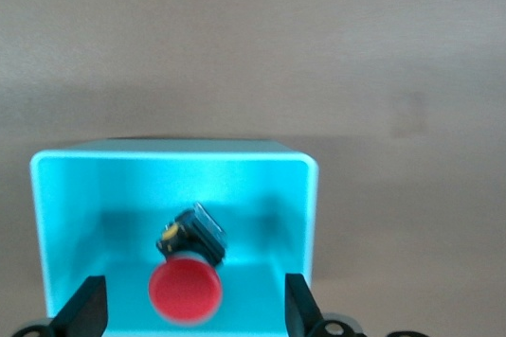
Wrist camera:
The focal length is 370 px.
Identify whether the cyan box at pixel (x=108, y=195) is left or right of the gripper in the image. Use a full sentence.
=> The cyan box at pixel (x=108, y=195) lies to the gripper's left.
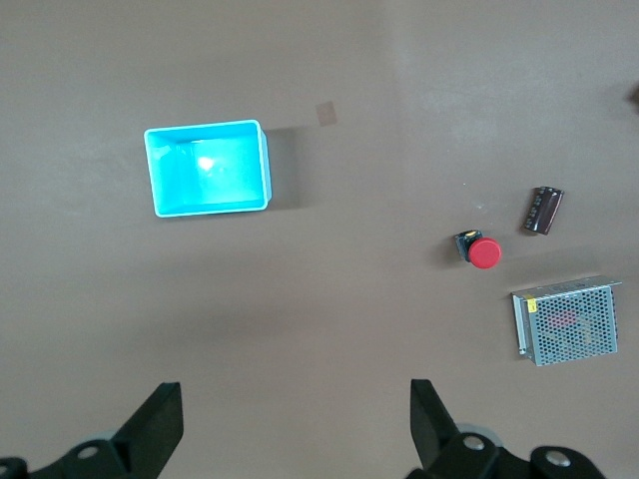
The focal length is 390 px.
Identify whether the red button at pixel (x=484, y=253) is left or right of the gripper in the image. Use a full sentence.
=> The red button at pixel (x=484, y=253) lies to the gripper's right.
